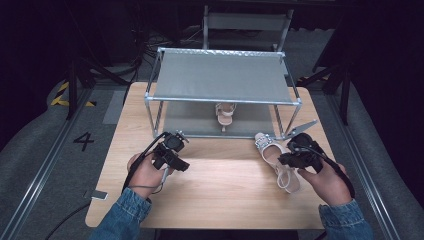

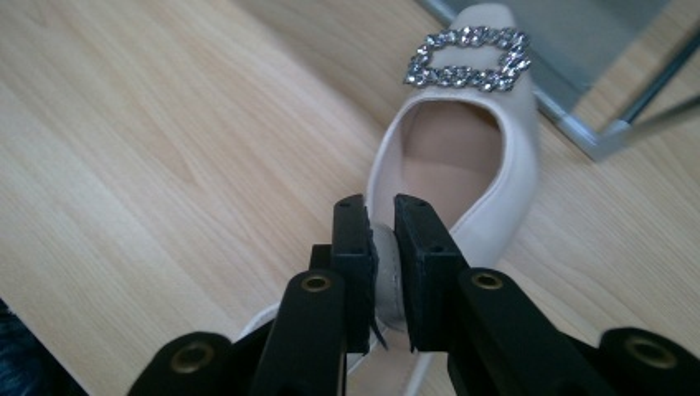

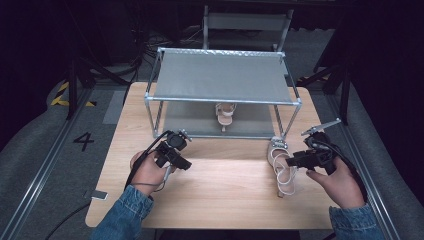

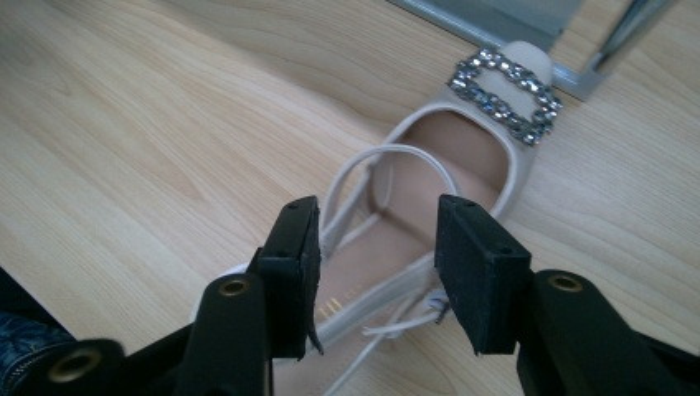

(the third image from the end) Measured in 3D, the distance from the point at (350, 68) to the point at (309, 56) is 1.1 in.
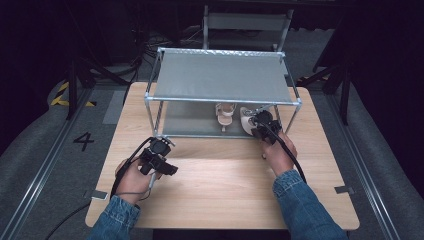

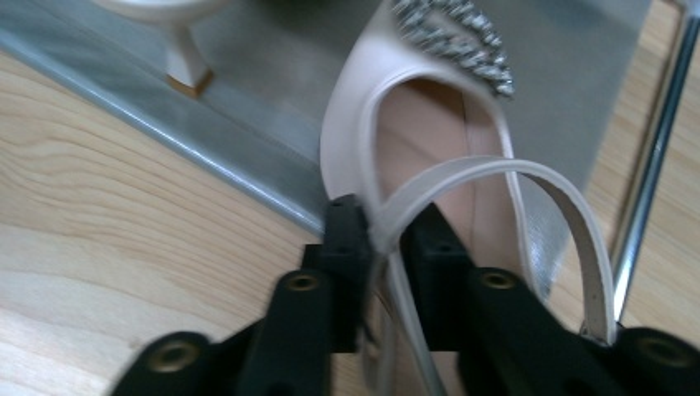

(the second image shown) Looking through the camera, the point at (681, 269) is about 8.5 in away.
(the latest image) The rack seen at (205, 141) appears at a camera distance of 6.4 in.
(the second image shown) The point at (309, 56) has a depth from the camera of 9.1 in.
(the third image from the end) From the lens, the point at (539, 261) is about 8.0 in away.
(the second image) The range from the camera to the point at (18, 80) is 8.8 in.
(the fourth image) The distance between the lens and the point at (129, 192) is 9.8 in.
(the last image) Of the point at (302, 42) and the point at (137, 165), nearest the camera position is the point at (137, 165).
